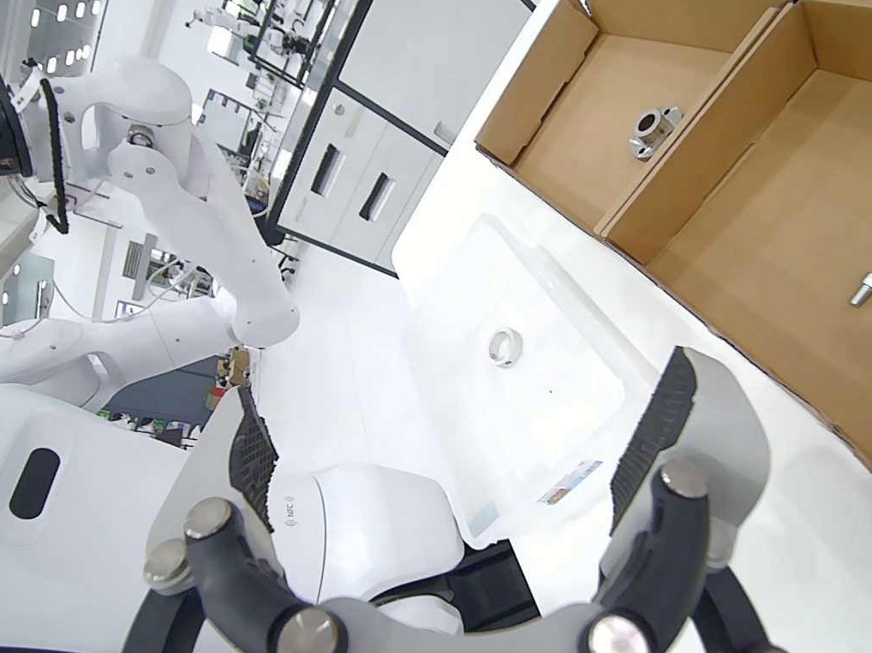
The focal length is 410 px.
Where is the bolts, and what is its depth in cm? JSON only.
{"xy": [867, 289], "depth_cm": 23.9}
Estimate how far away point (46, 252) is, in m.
5.019
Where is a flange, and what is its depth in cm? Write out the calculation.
Location: (652, 132)
Opposite edges: (633, 152), (670, 107)
Size in the image = √((670 - 633)² + (152 - 107)²) = 58 px
True size ≈ 5.5 cm
Depth = focal length × true size / size in the image = 410 × 5.5 / 58 = 38.9 cm
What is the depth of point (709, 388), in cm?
8.3
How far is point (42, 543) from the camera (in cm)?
31.3
